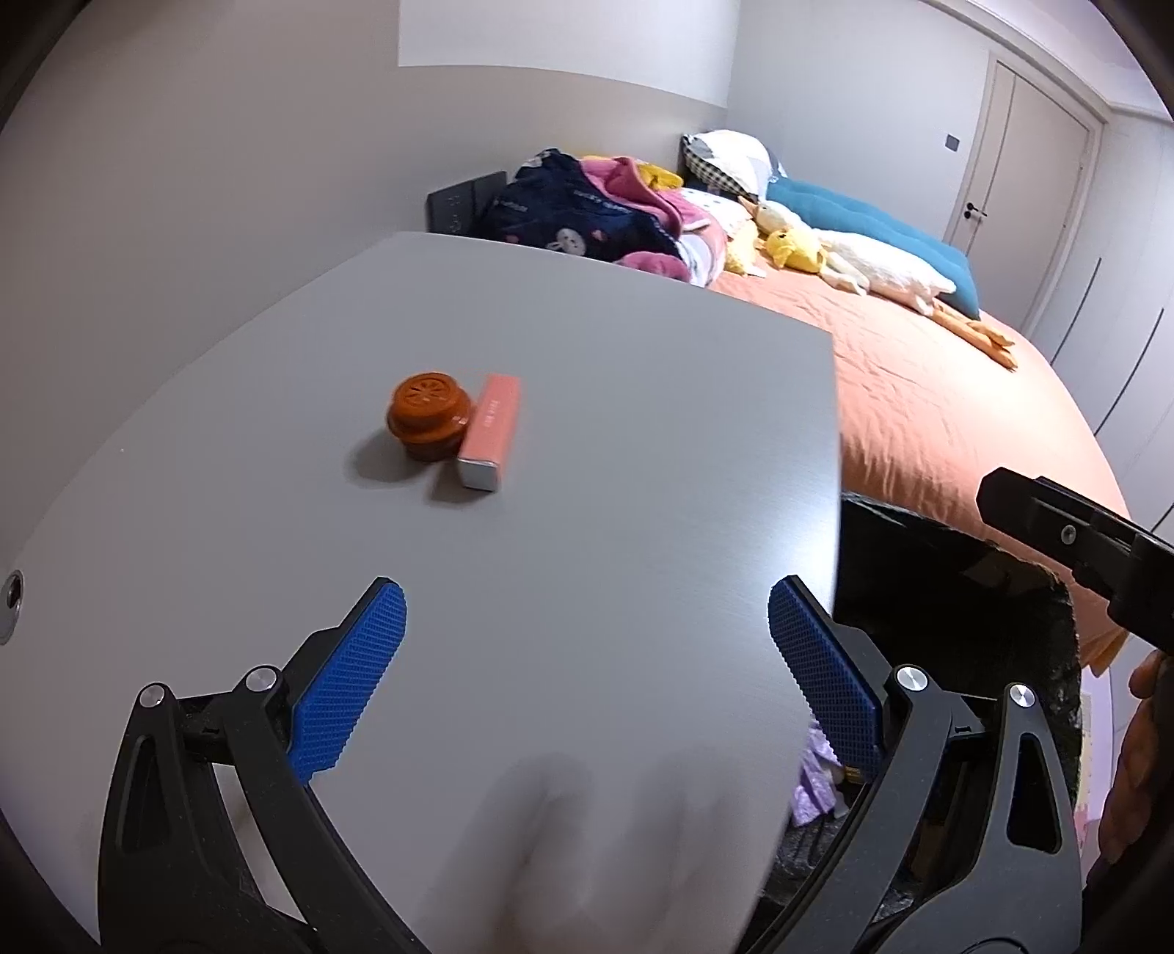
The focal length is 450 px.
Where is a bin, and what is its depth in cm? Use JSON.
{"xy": [954, 544], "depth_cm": 33.5}
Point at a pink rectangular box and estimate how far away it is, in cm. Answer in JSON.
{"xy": [490, 430], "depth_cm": 21.7}
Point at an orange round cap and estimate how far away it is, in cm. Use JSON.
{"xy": [429, 415], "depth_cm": 20.4}
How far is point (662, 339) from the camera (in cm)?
32.3
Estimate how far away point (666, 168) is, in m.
1.37
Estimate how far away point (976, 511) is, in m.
0.68
